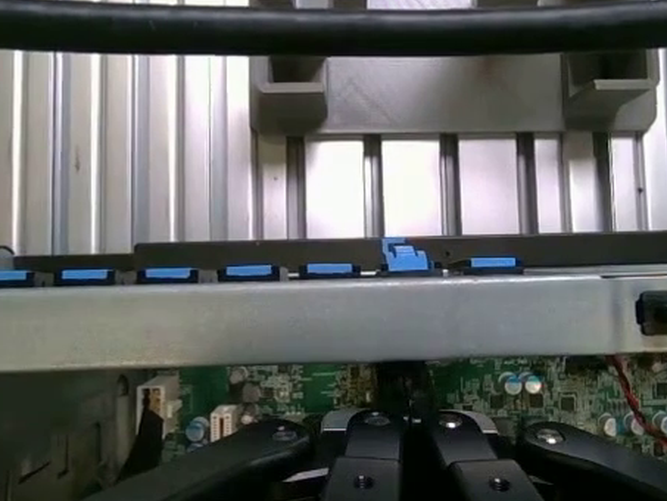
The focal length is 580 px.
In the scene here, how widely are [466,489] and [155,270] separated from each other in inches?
3.54

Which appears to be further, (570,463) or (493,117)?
(493,117)

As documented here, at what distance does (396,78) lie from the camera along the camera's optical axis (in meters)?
0.292

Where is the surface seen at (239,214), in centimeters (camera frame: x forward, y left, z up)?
(29.4, 4.7, 1.8)

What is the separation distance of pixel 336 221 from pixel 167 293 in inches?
6.98

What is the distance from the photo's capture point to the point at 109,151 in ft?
0.968

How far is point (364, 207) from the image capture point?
294mm

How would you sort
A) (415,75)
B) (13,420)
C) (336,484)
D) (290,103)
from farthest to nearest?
(415,75)
(290,103)
(13,420)
(336,484)

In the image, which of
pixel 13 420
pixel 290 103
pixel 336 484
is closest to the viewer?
pixel 336 484

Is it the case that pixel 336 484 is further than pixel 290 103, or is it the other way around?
pixel 290 103

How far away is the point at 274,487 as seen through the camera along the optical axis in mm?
104

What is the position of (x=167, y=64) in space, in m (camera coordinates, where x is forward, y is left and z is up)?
(0.298, 0.085, 0.096)

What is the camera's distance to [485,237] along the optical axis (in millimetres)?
276

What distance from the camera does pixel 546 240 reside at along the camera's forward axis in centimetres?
27.4

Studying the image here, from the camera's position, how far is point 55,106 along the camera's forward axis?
0.296 meters

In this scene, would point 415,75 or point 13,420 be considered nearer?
point 13,420

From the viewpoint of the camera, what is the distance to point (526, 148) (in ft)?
0.969

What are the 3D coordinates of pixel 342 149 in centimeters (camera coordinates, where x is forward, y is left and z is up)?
(29.6, -0.5, 5.2)

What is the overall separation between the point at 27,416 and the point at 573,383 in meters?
0.226

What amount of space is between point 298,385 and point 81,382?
95 mm

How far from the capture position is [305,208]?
295 millimetres

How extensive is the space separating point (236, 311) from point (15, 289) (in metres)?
0.048

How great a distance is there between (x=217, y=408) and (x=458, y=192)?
0.158 metres
